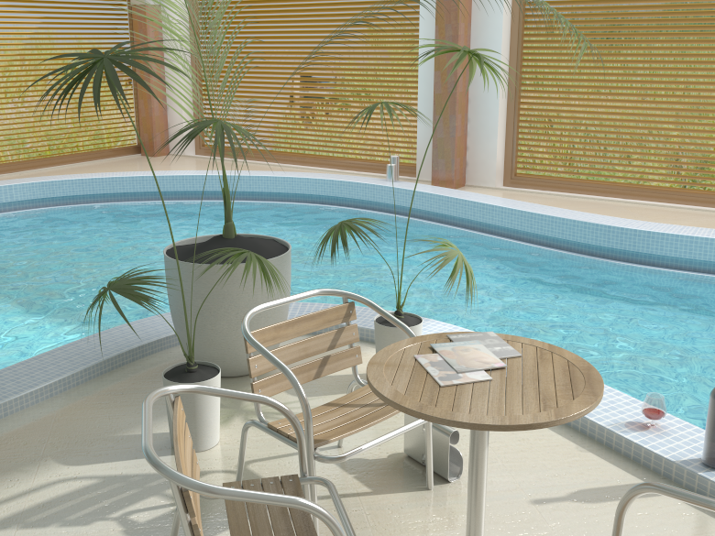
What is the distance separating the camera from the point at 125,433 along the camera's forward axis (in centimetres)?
360

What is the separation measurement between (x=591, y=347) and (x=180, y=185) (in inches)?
244

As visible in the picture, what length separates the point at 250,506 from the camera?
2408 millimetres

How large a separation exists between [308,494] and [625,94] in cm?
747

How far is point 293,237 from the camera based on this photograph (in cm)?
827

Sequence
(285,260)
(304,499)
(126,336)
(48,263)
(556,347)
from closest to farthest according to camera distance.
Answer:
(304,499) < (556,347) < (285,260) < (126,336) < (48,263)

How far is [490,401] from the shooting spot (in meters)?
2.27

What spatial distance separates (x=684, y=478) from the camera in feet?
10.5

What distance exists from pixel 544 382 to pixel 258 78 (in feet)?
32.7

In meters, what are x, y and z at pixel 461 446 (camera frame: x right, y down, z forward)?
(0.45, 0.77, 3.51)

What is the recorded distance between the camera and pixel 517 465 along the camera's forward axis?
11.0 feet

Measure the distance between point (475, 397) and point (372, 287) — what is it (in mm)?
4334

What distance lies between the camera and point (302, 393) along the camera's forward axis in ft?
8.77

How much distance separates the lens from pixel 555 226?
25.3 feet

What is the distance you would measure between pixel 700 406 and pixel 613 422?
1.22 metres

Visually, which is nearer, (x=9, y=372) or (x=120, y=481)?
(x=120, y=481)

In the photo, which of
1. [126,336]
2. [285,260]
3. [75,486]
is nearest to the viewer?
[75,486]

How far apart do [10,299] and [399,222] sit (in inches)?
166

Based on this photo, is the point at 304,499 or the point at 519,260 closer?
the point at 304,499

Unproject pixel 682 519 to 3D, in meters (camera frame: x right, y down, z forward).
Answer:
(1.18, 0.91, 3.00)

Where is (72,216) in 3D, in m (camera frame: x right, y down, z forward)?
(-3.27, -0.59, 9.24)

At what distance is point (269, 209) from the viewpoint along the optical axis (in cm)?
965

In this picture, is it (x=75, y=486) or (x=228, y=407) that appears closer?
(x=75, y=486)
